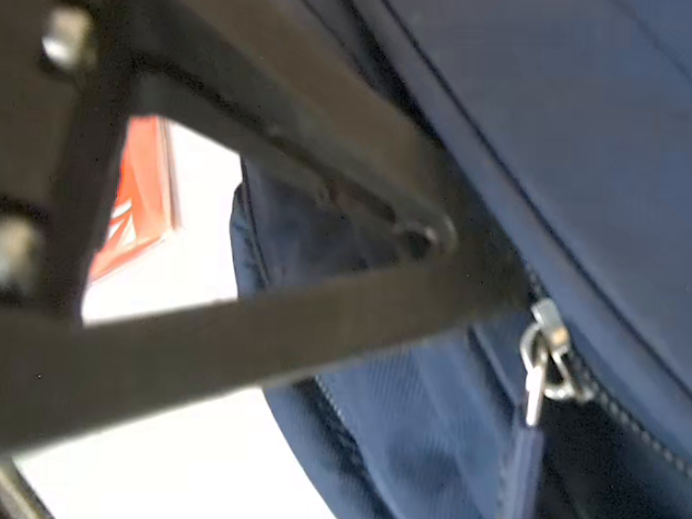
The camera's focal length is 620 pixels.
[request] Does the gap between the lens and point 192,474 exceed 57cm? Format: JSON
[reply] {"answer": false}
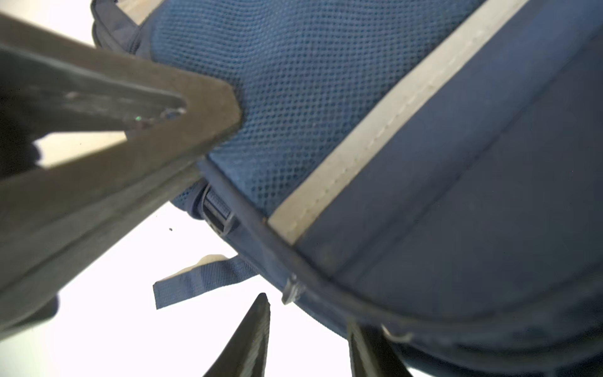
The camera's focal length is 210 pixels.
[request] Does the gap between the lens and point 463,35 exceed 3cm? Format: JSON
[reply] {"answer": true}
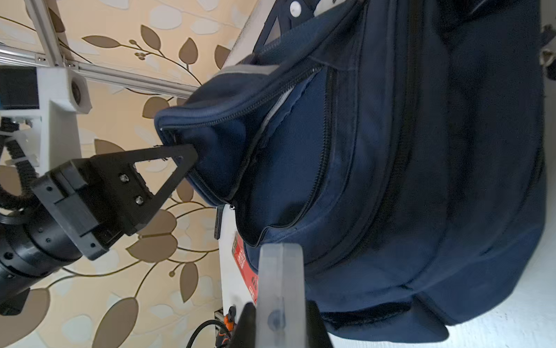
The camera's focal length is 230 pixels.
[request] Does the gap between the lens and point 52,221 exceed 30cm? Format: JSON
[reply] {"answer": false}
